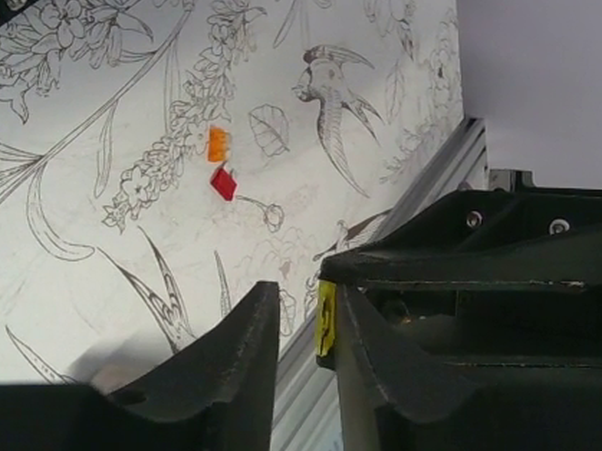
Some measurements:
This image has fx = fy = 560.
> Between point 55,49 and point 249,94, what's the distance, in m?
0.132 m.
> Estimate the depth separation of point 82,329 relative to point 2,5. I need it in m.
0.056 m.
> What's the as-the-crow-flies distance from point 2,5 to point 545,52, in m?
0.601 m.
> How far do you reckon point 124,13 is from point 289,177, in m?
0.165 m.
